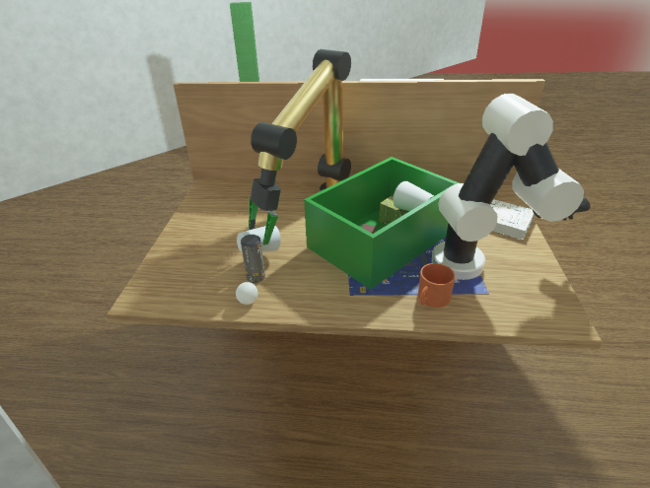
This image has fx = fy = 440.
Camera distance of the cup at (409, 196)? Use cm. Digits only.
128.8
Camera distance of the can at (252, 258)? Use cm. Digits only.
115.9
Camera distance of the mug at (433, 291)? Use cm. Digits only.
109.7
